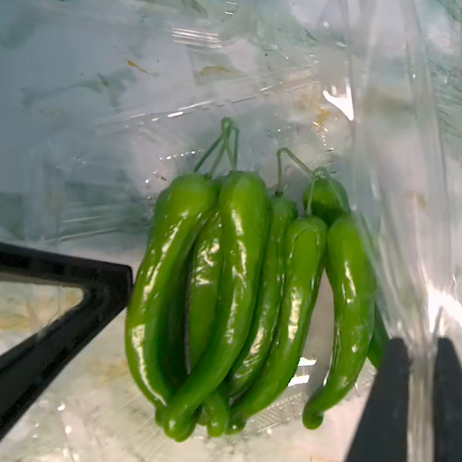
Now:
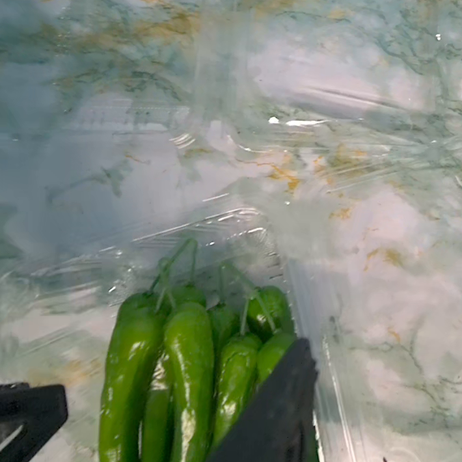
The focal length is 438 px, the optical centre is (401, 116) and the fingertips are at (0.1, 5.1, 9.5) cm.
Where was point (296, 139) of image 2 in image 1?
[329, 69]
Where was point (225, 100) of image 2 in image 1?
[253, 18]
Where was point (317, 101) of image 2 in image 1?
[353, 34]
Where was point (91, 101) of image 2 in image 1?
out of view
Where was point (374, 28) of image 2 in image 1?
out of view
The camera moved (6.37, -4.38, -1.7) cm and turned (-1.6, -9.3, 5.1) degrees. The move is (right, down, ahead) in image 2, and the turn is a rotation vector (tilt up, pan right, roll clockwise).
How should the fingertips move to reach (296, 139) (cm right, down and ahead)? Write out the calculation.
Match in image 1: (329, 69)
Lens distortion: small
Without the rotation = (329, 69) rotated by (1.6, 9.3, -5.1) degrees = (396, 61)
Shift in x = 396 - 296 = 100 px
Pixels from centre = 396 - 401 = -5 px
Depth = (focal length * move right - pixels from centre * move ahead) / shift = (438 * 6.37 - (-5) * (-1.7)) / 100 = (2790.06 - 8.5) / 100 = 2781.56 / 100 = 27.8 cm
Right of the camera = (x - centre x) * depth / focal length = (296 - 401) * 27.8 / 438 = -6.7 cm
Down from the camera = (y - centre y) * depth / focal length = (139 - 116) * 27.8 / 438 = 1.5 cm
From the fingertips = (right, down, depth) - fingertips = (-6.7, 1.5, 27.8) - (0.1, 5.1, 9.5) = (-6.8, -3.6, 18.3) cm
Would the fingertips close on that exact spot? no
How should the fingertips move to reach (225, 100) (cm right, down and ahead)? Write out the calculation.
Match in image 1: (253, 18)
Lens distortion: small
Without the rotation = (253, 18) rotated by (1.6, 9.3, -5.1) degrees = (320, 19)
Shift in x = 320 - 225 = 95 px
Pixels from centre = 320 - 401 = -81 px
Depth = (focal length * move right - pixels from centre * move ahead) / shift = (438 * 6.37 - (-81) * (-1.7)) / 95 = (2790.06 - 137.7) / 95 = 2652.36 / 95 = 27.9 cm
Right of the camera = (x - centre x) * depth / focal length = (225 - 401) * 27.9 / 438 = -11.2 cm
Down from the camera = (y - centre y) * depth / focal length = (100 - 116) * 27.9 / 438 = -1.0 cm
From the fingertips = (right, down, depth) - fingertips = (-11.2, -1.0, 27.9) - (0.1, 5.1, 9.5) = (-11.3, -6.1, 18.4) cm
Would the fingertips close on that exact spot? no
